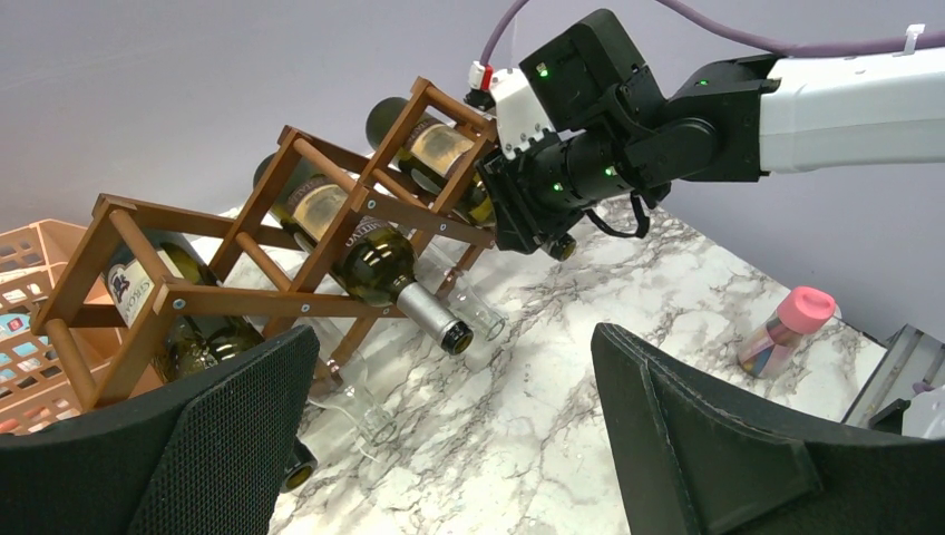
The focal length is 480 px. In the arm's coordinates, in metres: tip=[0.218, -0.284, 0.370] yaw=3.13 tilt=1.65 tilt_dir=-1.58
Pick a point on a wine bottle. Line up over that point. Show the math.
Wine bottle: pixel (429, 143)
Going straight down, the gripper lands: below the picture
Offset right in the picture: about -0.028 m
Offset up in the picture: about 0.382 m
Picture right, in the arm's axes = (cos(yaw), sin(yaw)) = (cos(3.13), sin(3.13)) = (-1.000, 0.012)
Picture up, in the arm's axes = (-sin(yaw), cos(yaw)) = (-0.012, -1.000)
Move = offset right * picture right + offset up * picture up = -0.028 * (-1.000, 0.012) + 0.382 * (-0.012, -1.000) = (0.023, -0.382) m
Target = tip + move = (0.218, -0.284) + (0.023, -0.382) = (0.241, -0.666) m
Length of the move = sqrt(0.023^2 + (-0.382)^2) = 0.383 m
Lined up to begin with (within 0.02 m)? 0.383 >= 0.02, so no
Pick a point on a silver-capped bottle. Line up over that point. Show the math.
Silver-capped bottle: pixel (385, 273)
Going straight down, the gripper lands: below the picture
Offset right in the picture: about -0.057 m
Offset up in the picture: about 0.205 m
Picture right, in the arm's axes = (cos(yaw), sin(yaw)) = (cos(3.13), sin(3.13)) = (-1.000, 0.012)
Picture up, in the arm's axes = (-sin(yaw), cos(yaw)) = (-0.012, -1.000)
Move = offset right * picture right + offset up * picture up = -0.057 * (-1.000, 0.012) + 0.205 * (-0.012, -1.000) = (0.055, -0.206) m
Target = tip + move = (0.218, -0.284) + (0.055, -0.206) = (0.273, -0.490) m
Length of the move = sqrt(0.055^2 + (-0.206)^2) = 0.213 m
Lined up to begin with (within 0.02 m)? 0.213 >= 0.02, so no
